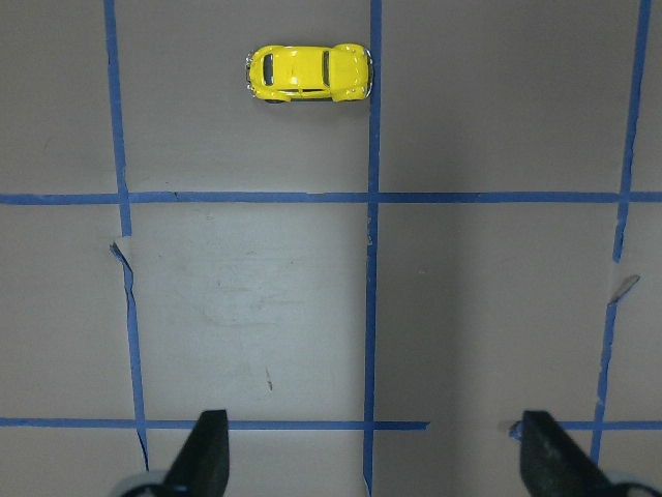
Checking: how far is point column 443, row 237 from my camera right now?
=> 0.469 metres
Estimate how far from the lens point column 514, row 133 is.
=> 0.450 metres
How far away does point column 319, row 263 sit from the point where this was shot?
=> 0.474 metres
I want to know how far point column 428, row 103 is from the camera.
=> 0.446 metres
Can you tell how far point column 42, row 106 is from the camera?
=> 0.448 metres
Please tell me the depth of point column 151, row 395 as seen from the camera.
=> 0.501 metres
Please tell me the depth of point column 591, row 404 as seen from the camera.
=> 0.500 metres
